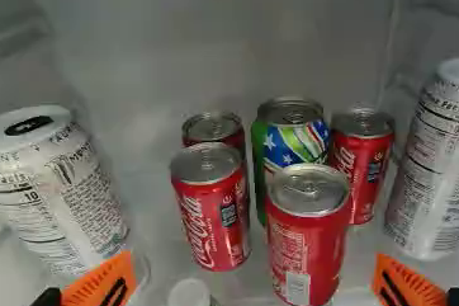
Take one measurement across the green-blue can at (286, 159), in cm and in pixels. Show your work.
Real size ≈ 6.1 cm
Endpoints: (254, 162), (327, 157)
Size in the image = √((327 - 254)² + (162 - 157)²) = 73 px
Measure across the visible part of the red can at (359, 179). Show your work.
Real size ≈ 11.3 cm
Endpoints: (357, 225), (363, 108)
Size in the image = √((363 - 357)² + (225 - 108)²) = 117 px
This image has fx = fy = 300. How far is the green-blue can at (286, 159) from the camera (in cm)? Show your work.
Depth = focal length · real size / size in the image = 300 · 6.1 / 73 = 25.1 cm
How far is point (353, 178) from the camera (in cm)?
27.1
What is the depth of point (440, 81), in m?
0.19
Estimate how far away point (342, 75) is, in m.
0.38
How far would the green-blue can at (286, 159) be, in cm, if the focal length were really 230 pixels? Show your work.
Depth = focal length · real size / size in the image = 230 · 6.1 / 73 = 19.2 cm
